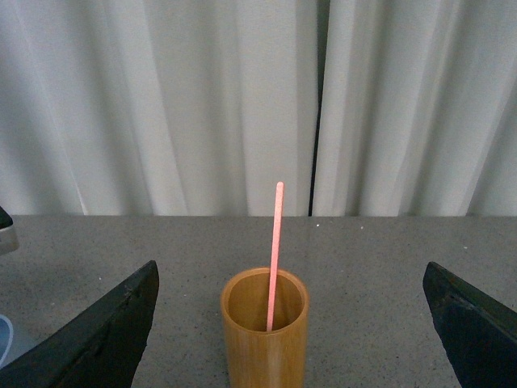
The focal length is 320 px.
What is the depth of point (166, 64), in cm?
49.2
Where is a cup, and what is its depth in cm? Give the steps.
Position in the image: (264, 359)
Endpoints: (224, 327), (306, 327)
Apparent size = 306 - 224 = 82 px
Actual size ~ 7.1 cm
Distance = focal length * actual size / apparent size = 320 * 7.1 / 82 = 27.7 cm
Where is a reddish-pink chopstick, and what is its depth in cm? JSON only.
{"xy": [279, 198], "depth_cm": 31.0}
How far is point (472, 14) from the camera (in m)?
0.48
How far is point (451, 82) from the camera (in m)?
0.54
